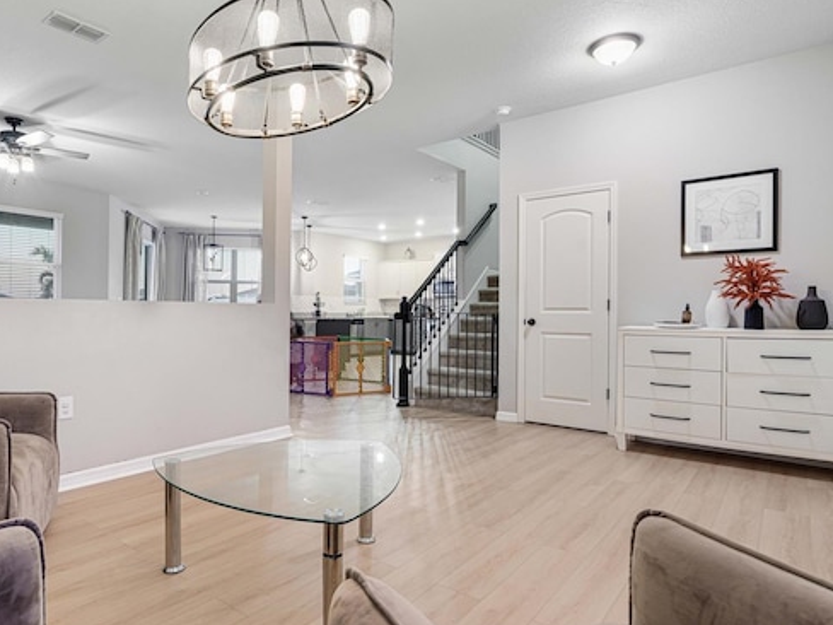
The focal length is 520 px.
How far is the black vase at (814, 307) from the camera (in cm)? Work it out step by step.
Edges: (811, 285), (811, 330)
Actual size ≈ 28.4 cm
Apparent size = 330 − 285 = 45 px
Depth = focal length × actual size / apparent size = 520 × 28.4 / 45 = 328.2 cm
